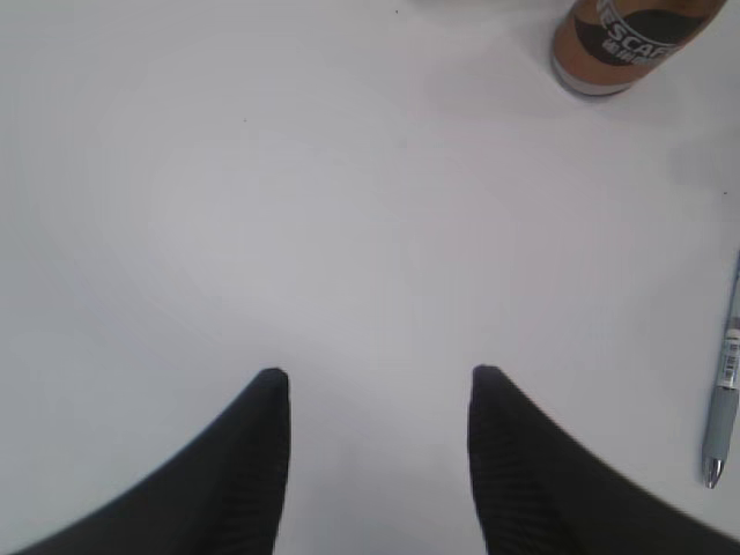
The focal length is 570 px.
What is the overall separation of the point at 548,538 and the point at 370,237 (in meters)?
0.246

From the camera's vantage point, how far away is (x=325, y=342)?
302 mm

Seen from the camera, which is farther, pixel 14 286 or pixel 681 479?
pixel 681 479

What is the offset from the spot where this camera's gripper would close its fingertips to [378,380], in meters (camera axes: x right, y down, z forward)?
(0.002, 0.033, 0.181)

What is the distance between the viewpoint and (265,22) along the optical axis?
327 millimetres

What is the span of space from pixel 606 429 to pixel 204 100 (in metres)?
0.285

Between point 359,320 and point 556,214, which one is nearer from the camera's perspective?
point 359,320

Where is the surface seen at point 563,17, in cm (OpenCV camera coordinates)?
(11.9, -14.8, 35.2)

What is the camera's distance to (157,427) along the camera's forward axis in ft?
0.936

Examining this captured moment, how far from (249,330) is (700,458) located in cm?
25.7

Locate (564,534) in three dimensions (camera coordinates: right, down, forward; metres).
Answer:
(0.023, 0.032, 0.067)

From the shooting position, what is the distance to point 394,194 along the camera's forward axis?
320mm

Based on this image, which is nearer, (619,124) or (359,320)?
(359,320)

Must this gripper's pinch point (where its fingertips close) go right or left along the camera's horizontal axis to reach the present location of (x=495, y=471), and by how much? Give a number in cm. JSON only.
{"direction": "right", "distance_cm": 1.9}

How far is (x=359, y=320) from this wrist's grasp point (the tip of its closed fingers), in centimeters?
18.6

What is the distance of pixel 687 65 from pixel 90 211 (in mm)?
360

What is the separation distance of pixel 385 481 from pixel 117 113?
9.48 inches

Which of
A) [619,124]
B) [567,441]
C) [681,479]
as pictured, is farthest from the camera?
[619,124]

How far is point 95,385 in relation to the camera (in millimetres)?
285

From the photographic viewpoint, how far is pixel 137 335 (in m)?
0.291

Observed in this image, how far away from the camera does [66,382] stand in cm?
28.4

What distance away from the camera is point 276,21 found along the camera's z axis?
1.077ft

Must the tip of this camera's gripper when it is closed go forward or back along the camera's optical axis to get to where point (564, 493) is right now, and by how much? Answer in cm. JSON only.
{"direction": "back", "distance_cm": 4.6}

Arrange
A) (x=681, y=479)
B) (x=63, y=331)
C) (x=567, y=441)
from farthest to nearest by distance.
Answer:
(x=681, y=479), (x=63, y=331), (x=567, y=441)

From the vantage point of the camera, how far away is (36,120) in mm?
303

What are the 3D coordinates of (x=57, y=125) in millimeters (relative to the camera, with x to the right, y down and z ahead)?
(-165, -70, 304)

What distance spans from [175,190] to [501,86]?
7.74 inches
